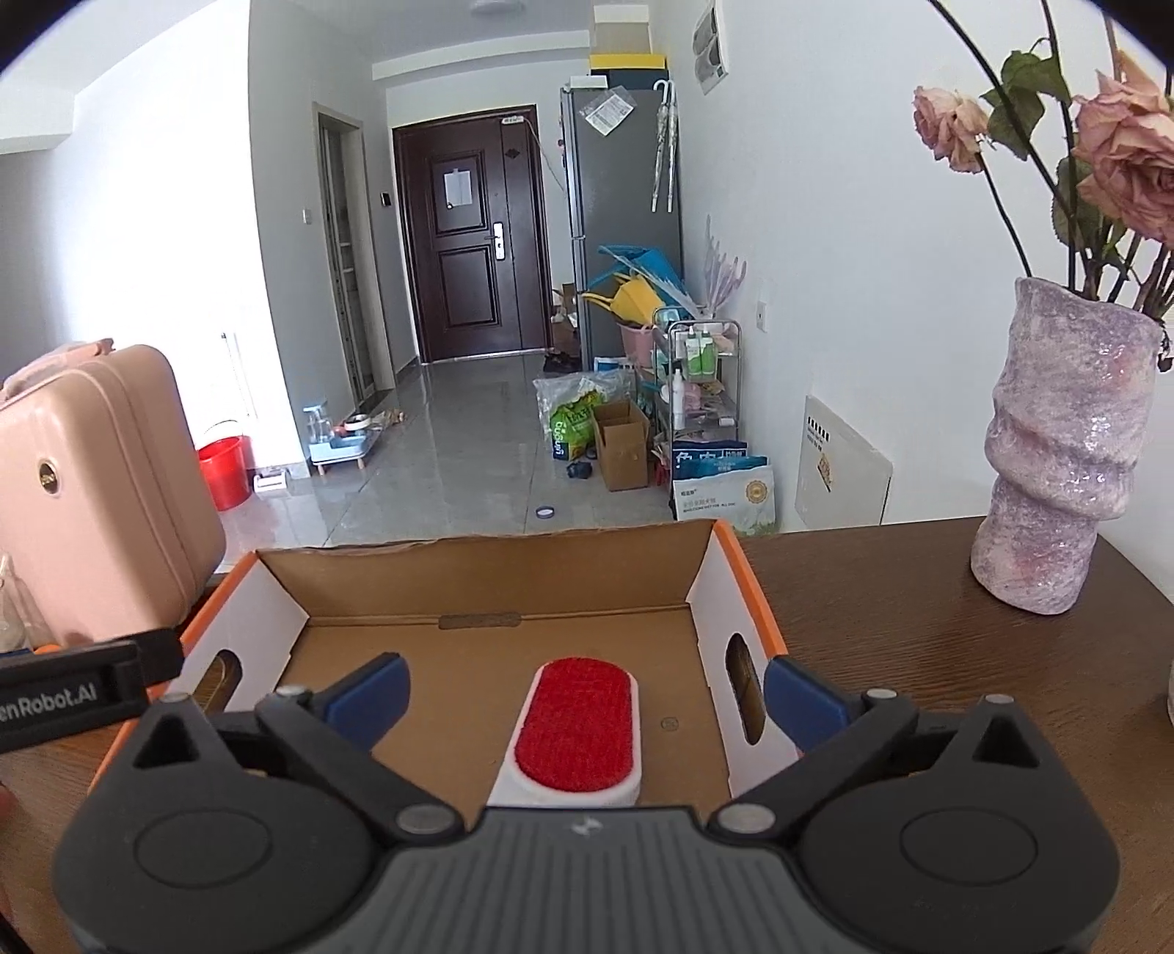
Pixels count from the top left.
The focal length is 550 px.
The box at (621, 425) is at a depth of 205 cm.
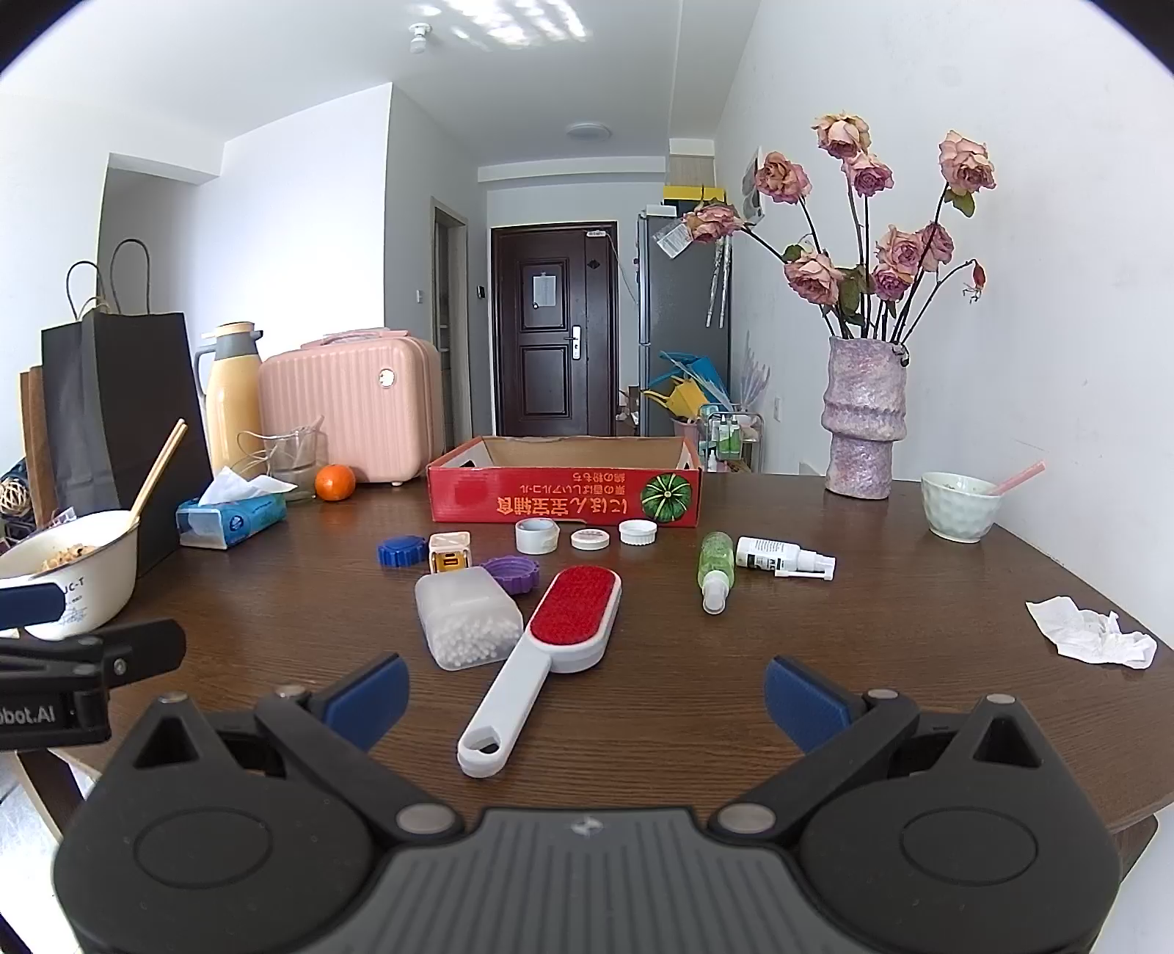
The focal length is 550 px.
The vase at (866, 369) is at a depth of 69 cm.
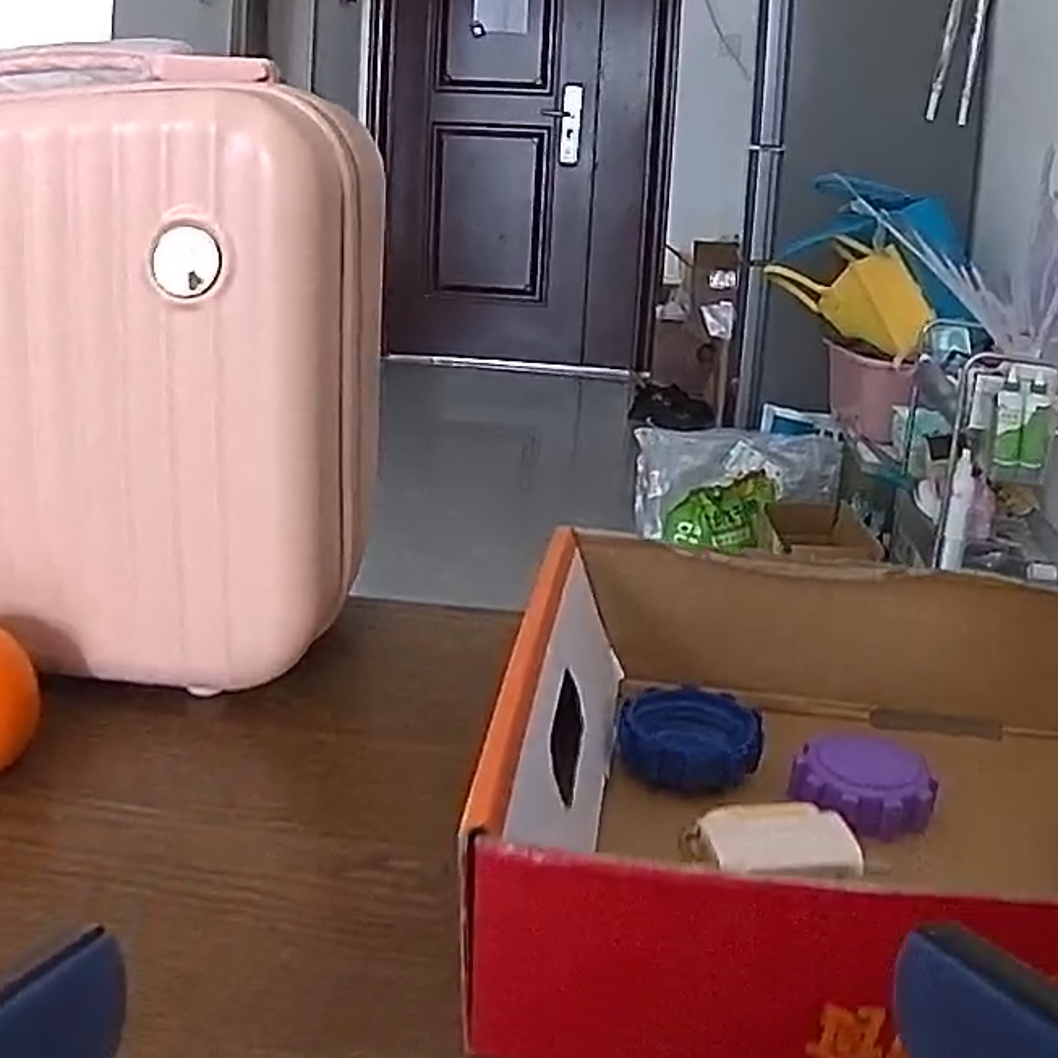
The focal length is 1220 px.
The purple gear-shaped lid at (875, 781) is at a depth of 41 cm.
